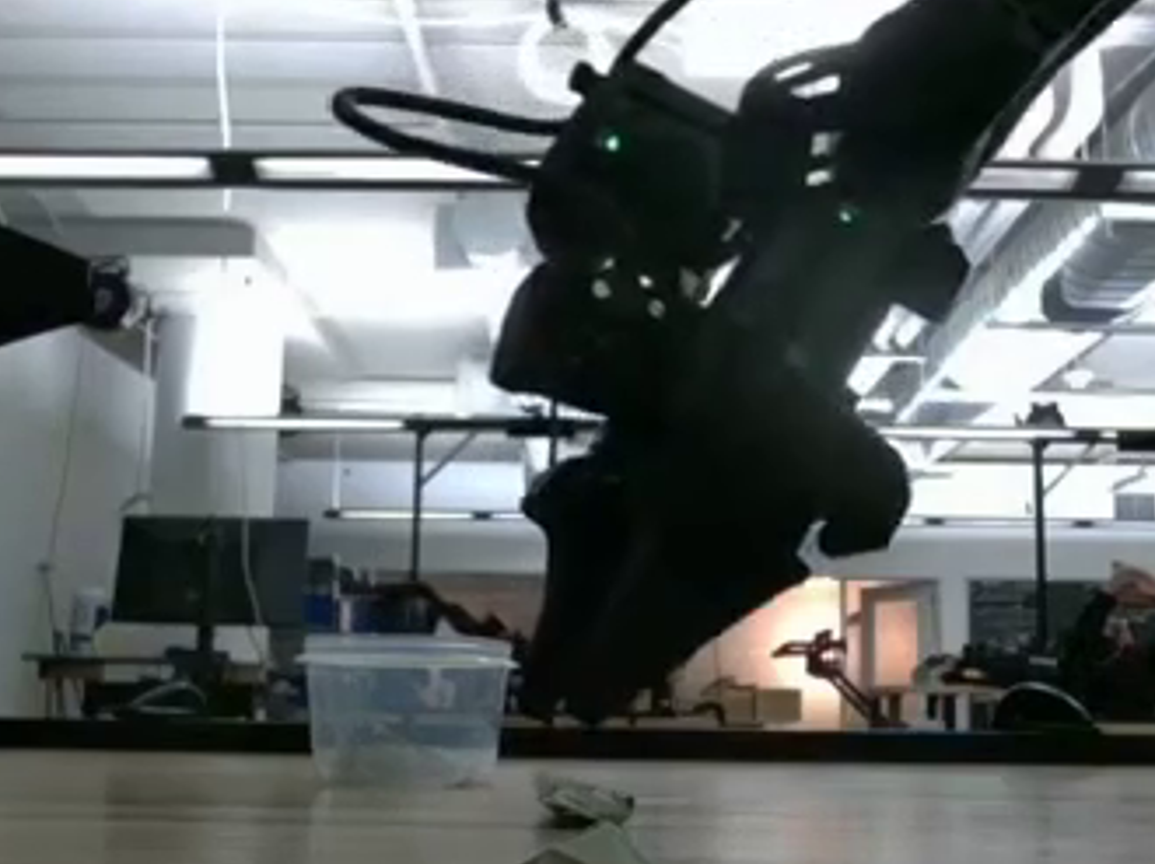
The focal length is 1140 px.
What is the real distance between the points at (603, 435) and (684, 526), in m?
0.075
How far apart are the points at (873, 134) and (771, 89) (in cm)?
4.0
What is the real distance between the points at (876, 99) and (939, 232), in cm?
5.3
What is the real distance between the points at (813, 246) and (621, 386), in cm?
8.5
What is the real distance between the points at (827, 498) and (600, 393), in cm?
10.8
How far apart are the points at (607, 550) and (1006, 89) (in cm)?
20.8
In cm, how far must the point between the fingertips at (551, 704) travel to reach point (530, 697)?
2.5
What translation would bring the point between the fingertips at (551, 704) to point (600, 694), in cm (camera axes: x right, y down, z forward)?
1.6, -0.6, -2.7
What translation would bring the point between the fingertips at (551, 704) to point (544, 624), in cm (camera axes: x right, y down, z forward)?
-0.4, -2.5, 3.0
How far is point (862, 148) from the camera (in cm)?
39.6
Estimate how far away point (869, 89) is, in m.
0.377
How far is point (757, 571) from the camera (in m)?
0.345
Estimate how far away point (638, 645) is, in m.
0.343
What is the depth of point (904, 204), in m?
0.422
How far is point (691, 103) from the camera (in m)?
0.418
